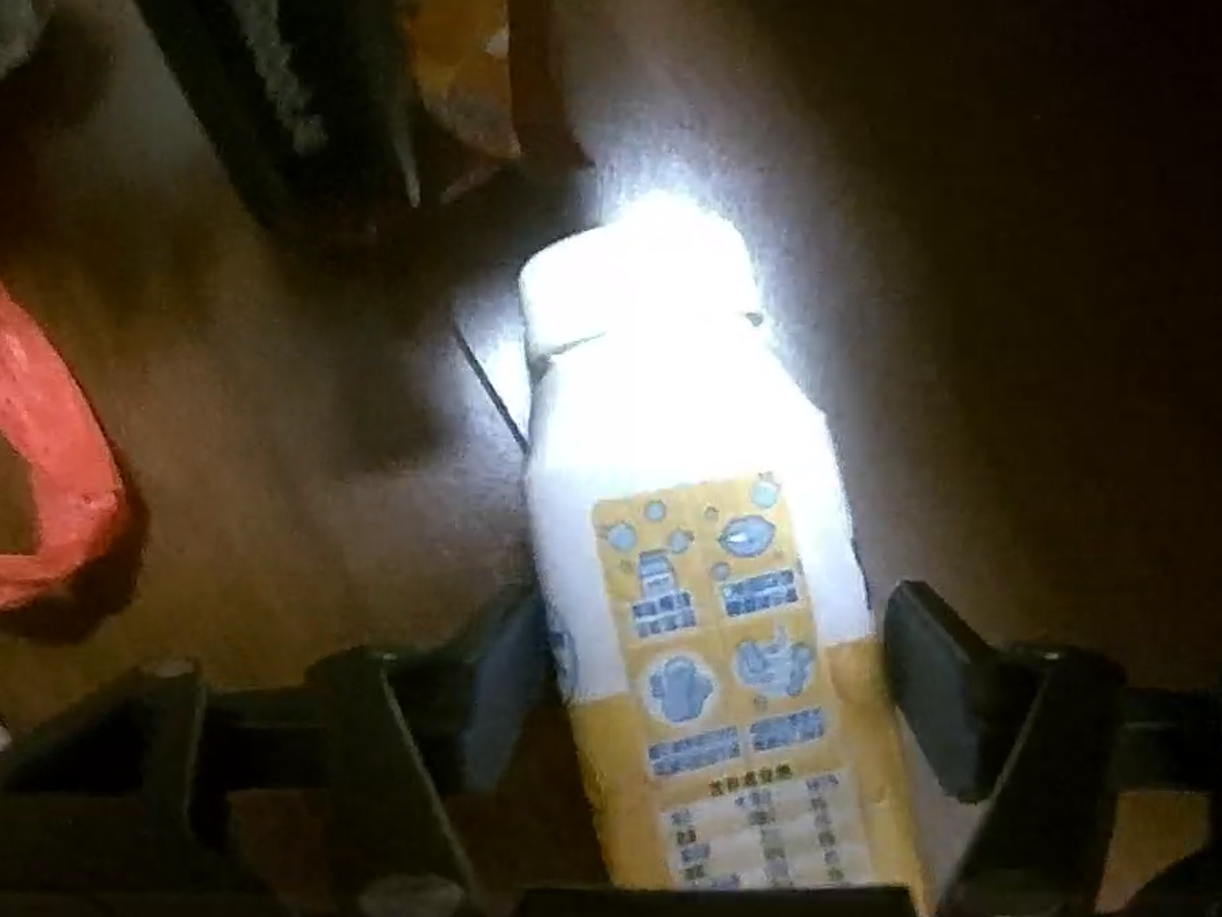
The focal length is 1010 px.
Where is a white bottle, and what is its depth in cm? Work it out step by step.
Position in the image: (709, 614)
Opposite edges: (548, 605), (851, 540)
Apparent span = √((851 − 548)² + (605 − 540)²) = 310 px
True span ≈ 4.0 cm
Depth = focal length × true span / apparent span = 1010 × 4.0 / 310 = 13.0 cm
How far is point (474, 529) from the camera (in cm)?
20.2
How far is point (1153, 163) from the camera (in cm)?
24.0
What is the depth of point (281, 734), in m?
0.083
